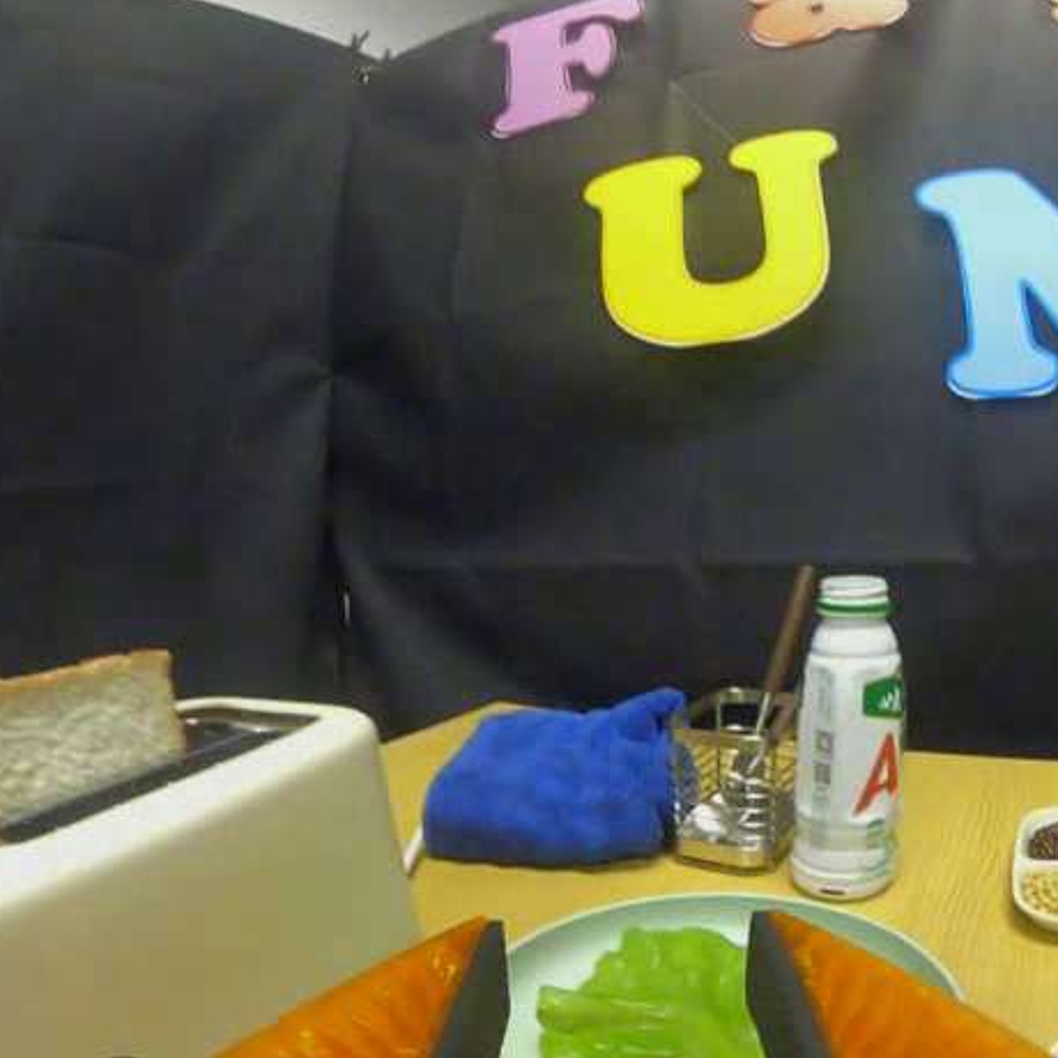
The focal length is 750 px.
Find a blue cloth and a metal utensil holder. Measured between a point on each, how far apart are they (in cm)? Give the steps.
Blue cloth: at (555, 780), depth ≈ 47.7 cm
Metal utensil holder: at (737, 776), depth ≈ 45.0 cm
Offset in the image plane ≈ 11.4 cm
Depth offset = 47.7 - 45.0 = 2.7 cm
Total distance = sqrt(offset in the image plane^2 + depth offset^2) = sqrt(11.4^2 + 2.7^2) = 11.7 cm
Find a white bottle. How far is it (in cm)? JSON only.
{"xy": [847, 741], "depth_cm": 37.9}
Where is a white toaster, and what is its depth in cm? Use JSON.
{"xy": [116, 900], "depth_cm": 15.4}
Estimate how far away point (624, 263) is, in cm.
79.3
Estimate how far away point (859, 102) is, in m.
0.626
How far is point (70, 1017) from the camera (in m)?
0.129
